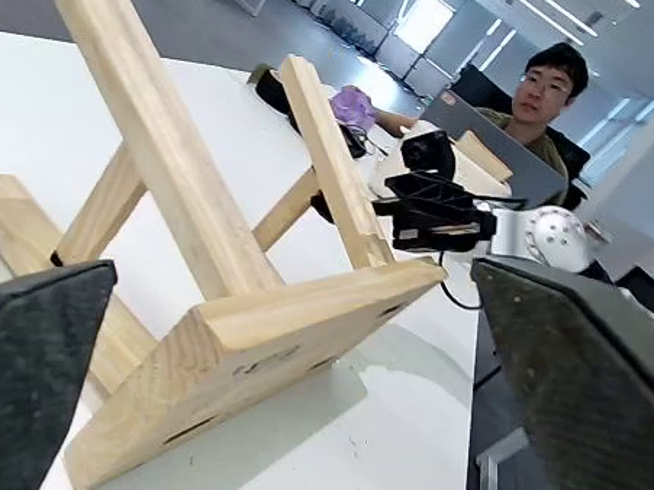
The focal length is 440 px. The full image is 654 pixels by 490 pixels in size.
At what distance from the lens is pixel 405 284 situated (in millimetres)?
314

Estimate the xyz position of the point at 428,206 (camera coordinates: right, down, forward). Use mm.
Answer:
(93, -35, 404)

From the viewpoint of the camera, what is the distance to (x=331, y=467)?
1.023 feet

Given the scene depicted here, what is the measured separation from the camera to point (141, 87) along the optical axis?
22.0 centimetres

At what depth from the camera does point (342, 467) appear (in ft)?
1.044

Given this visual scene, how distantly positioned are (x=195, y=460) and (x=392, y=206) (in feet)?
0.872

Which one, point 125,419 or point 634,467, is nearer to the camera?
point 634,467

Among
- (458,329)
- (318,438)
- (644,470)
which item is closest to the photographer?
(644,470)

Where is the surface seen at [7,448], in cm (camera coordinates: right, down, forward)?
(-4.5, 2.9, 6.1)

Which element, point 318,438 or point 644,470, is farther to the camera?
point 318,438

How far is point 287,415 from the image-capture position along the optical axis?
0.327 m

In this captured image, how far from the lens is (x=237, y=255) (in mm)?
206

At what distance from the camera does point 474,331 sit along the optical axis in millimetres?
644

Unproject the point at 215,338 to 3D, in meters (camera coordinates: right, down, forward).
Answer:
(-0.042, 0.035, 0.161)

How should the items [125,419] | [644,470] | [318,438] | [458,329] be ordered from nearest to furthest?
1. [644,470]
2. [125,419]
3. [318,438]
4. [458,329]

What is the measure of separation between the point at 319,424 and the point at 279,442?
0.146ft

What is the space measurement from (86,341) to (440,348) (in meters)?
0.509

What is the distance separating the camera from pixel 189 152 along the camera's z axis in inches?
8.74

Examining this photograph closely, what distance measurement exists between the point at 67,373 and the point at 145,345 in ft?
0.741

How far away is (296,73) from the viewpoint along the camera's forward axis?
34.3 centimetres

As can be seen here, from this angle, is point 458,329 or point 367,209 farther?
point 458,329

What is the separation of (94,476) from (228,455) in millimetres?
85

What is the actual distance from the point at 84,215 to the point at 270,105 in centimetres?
72.8
